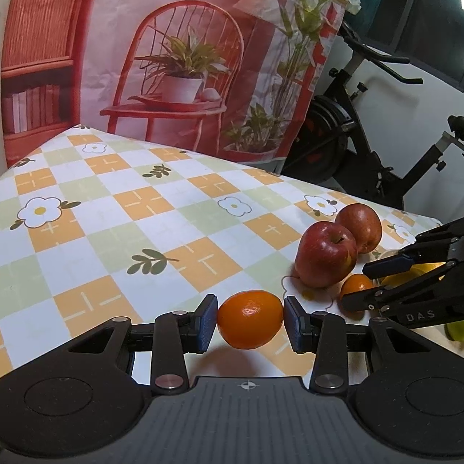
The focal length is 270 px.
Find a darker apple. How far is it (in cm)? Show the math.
Location: (326, 258)
Edge pixels: (297, 248), (355, 263)
Size in the image = sqrt((355 - 297)^2 + (263 - 248)^2) = 60 px
Physical size: about 5.7 cm
Depth = focal length * physical size / size in the image = 270 * 5.7 / 60 = 25.6 cm
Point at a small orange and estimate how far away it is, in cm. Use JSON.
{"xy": [249, 320], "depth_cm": 14.2}
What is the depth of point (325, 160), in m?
1.322
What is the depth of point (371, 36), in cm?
124.8
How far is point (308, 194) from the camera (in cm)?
44.3
